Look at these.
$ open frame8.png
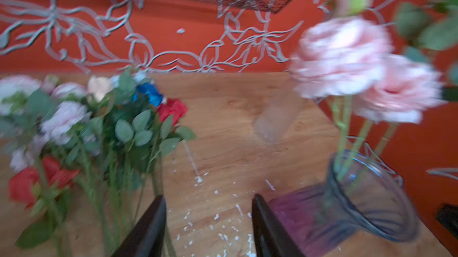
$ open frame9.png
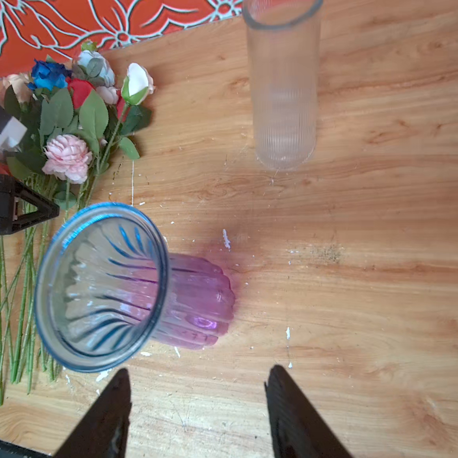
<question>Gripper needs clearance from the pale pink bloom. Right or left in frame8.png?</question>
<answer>left</answer>
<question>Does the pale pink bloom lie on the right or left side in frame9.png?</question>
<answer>left</answer>
